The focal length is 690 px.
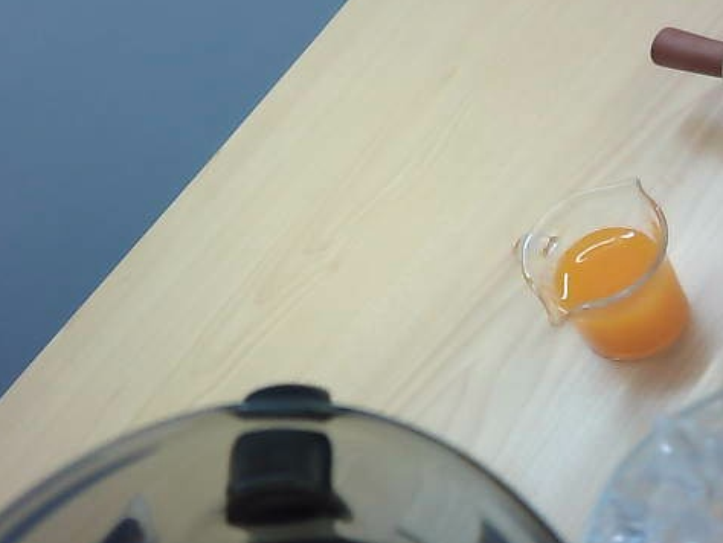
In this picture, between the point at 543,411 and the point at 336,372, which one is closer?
the point at 543,411

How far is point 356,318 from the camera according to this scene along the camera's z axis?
42.7 centimetres

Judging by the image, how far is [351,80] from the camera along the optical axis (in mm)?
572

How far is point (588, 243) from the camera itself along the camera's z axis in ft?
1.010

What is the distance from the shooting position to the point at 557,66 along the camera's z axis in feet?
1.454

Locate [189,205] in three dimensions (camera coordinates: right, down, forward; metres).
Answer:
(-0.151, -0.058, 0.614)

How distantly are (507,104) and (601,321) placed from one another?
20.8 cm

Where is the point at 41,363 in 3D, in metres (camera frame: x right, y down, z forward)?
(-0.278, 0.081, 0.612)

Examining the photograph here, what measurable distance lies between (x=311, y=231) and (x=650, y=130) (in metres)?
0.233

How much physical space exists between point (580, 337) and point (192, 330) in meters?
0.292

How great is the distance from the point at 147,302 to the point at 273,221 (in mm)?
132

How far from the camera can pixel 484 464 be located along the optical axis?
0.331 m

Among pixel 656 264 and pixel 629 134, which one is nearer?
pixel 656 264

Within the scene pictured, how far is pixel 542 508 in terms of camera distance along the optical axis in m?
0.302

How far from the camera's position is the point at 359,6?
2.068ft

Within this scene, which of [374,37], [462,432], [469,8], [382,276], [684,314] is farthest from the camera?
[374,37]

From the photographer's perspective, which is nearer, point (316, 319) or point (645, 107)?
point (645, 107)

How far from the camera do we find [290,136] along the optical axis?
0.579 m

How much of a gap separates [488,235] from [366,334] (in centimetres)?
9.3

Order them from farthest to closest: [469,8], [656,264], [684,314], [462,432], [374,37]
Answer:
[374,37] → [469,8] → [462,432] → [684,314] → [656,264]

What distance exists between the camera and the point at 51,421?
0.555m

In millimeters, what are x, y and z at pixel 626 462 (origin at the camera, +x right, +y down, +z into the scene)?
(112, 81, 291)

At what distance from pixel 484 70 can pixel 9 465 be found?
0.474 m
